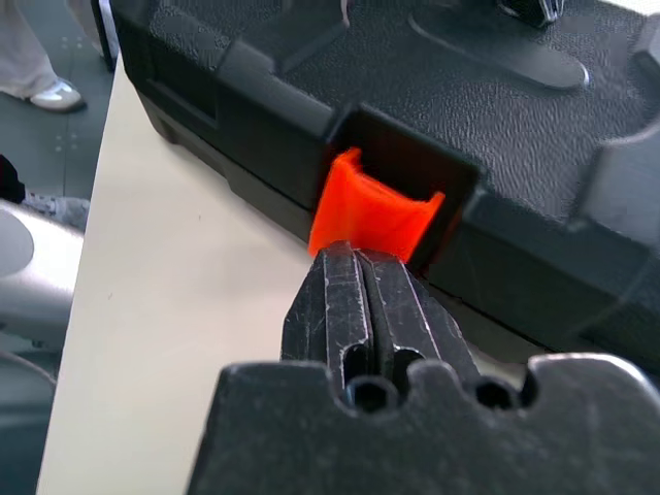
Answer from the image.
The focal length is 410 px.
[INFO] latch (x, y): x=373, y=209
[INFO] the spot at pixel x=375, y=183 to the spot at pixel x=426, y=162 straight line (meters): 0.014
